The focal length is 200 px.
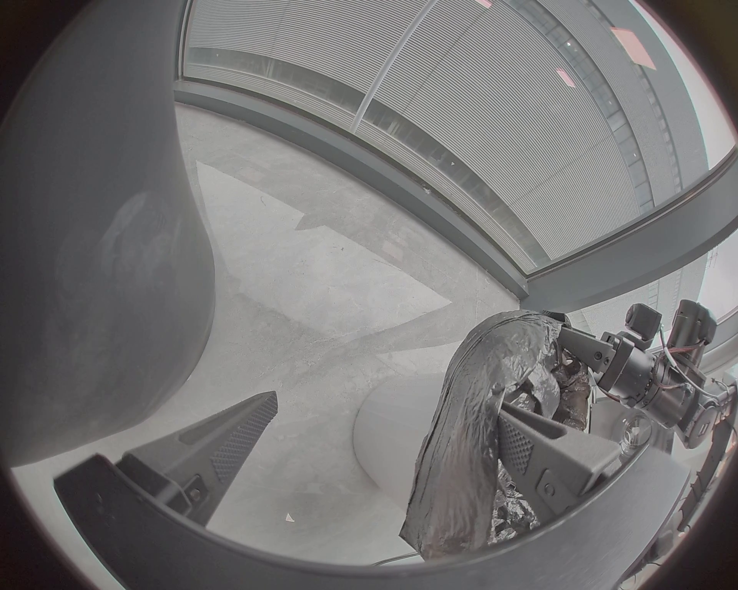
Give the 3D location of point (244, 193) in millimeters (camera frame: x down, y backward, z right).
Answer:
(-192, -310, -232)

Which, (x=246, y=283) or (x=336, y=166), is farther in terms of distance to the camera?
(x=336, y=166)

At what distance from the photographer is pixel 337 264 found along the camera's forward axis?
1.144ft

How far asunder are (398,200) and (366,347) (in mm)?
372

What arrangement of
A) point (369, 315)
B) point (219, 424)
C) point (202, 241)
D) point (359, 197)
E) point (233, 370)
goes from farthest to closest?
point (359, 197) > point (369, 315) > point (233, 370) > point (202, 241) > point (219, 424)

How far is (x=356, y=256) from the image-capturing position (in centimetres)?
37.3

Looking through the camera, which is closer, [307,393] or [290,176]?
[307,393]

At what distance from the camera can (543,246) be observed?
50.7 centimetres

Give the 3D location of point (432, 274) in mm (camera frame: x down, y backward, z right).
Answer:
(-50, -453, 148)

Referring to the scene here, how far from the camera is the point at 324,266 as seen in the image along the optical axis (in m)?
0.337

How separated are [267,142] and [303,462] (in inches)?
25.04

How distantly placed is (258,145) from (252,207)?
205mm

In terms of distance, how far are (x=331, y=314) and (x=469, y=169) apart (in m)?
0.477

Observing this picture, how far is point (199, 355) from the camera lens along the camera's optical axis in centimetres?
19.5

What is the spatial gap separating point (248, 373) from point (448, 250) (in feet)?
1.731

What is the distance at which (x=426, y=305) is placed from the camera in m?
0.412

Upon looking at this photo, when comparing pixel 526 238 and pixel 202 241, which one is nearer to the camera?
pixel 202 241

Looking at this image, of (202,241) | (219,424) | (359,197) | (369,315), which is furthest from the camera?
(359,197)

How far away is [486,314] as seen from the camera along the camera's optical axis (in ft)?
1.698

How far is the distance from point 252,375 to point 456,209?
0.616 metres

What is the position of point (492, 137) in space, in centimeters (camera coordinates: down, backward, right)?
(-35.7, -32.7, 27.7)

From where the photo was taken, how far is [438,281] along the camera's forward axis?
455mm

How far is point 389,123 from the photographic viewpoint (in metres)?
0.380
